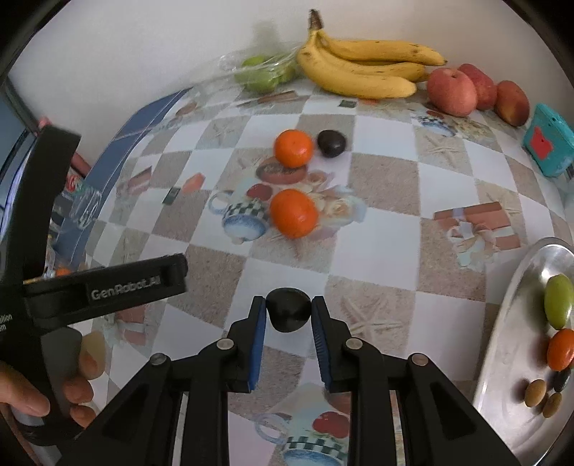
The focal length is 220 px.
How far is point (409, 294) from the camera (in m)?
0.136
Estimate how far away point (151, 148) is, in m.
0.294
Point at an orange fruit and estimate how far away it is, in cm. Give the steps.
Position in the image: (293, 212)
Edges: (282, 190), (305, 235)
Size in pixels = sqrt((305 - 282)^2 + (235 - 190)^2) = 51 px
Real size ≈ 3.6 cm
Depth = focal length * real size / size in pixels = 220 * 3.6 / 51 = 15.5 cm
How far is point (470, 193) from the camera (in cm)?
14.8
